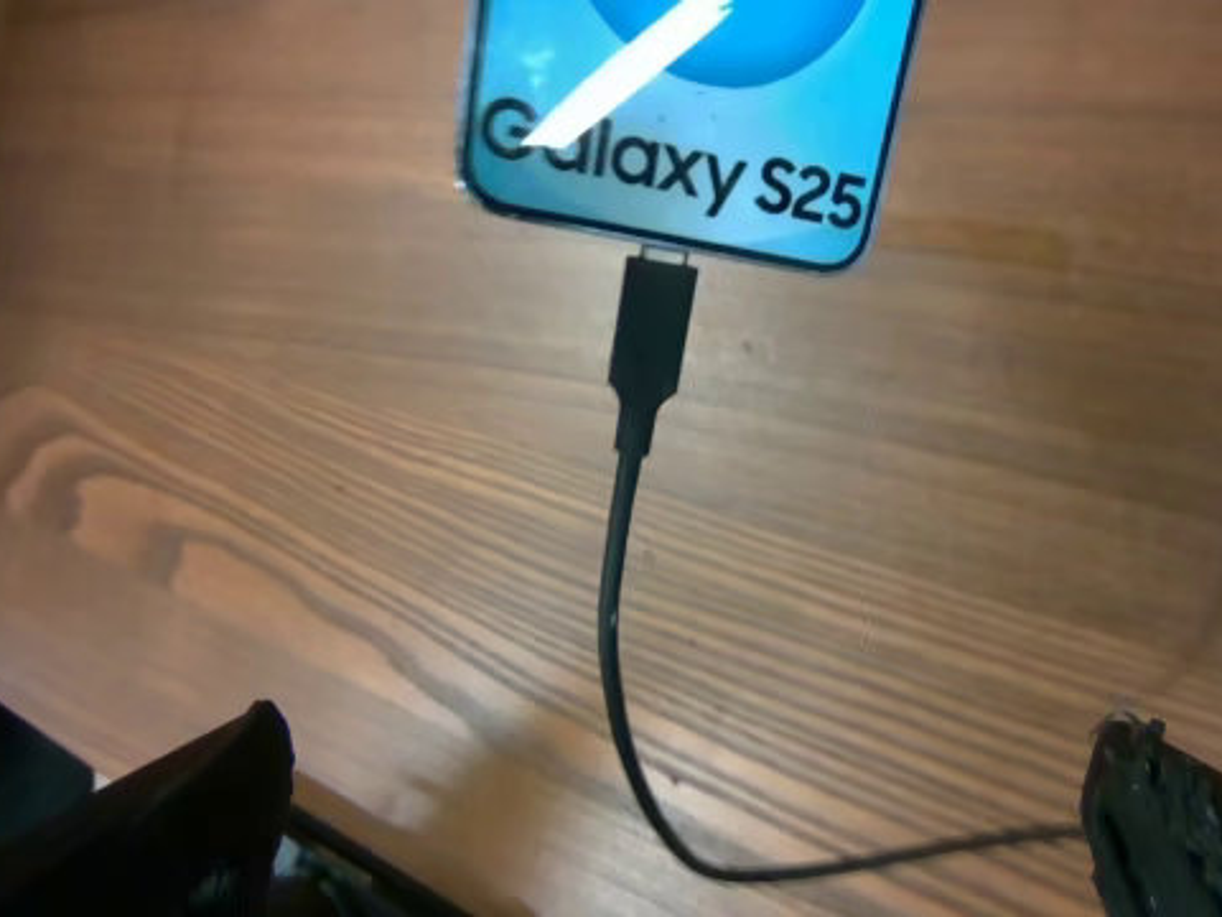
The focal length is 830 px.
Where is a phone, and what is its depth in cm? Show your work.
Pixel: (678, 123)
Edge pixels: (466, 97), (892, 138)
Apparent size = √((892 − 466)² + (138 − 97)²) = 428 px
Physical size ≈ 6.8 cm
Depth = focal length × physical size / apparent size = 830 × 6.8 / 428 = 13.2 cm
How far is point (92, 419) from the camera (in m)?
0.578
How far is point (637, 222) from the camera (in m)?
0.133
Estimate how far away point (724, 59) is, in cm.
12.8
